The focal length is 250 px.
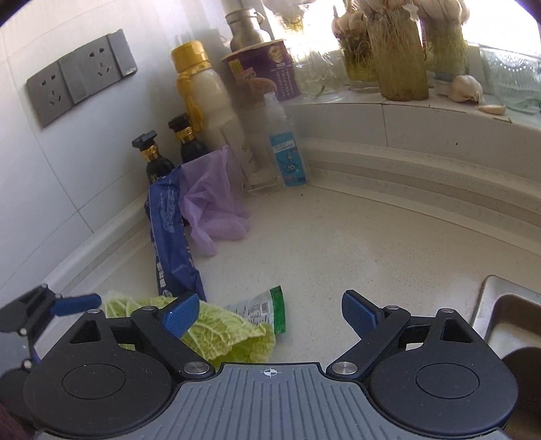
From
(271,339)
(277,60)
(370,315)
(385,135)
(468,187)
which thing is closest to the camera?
(370,315)

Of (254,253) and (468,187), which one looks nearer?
(468,187)

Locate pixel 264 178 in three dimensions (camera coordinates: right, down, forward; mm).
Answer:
(-12, -81, 367)

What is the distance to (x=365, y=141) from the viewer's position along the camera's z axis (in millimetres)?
281

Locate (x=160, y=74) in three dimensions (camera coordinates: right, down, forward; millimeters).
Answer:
(-186, -262, 329)

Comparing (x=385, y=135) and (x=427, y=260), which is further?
(x=385, y=135)

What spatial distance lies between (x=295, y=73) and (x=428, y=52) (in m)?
0.22

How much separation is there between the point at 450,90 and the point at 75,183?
51.4 cm

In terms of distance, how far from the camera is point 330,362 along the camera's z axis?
6.47 inches

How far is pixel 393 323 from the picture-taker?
0.08 meters

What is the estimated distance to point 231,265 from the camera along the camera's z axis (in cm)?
28.0

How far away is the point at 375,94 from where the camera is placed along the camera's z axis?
262 mm

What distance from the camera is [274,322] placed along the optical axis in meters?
0.20

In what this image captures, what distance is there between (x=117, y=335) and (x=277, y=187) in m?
0.32

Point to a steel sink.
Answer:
(507, 321)

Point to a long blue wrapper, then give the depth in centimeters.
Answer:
(169, 237), 27.3 centimeters

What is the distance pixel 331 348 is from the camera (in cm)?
17.3

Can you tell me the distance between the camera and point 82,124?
0.897 ft

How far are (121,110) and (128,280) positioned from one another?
261mm

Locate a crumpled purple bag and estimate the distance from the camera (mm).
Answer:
(209,203), 329 mm
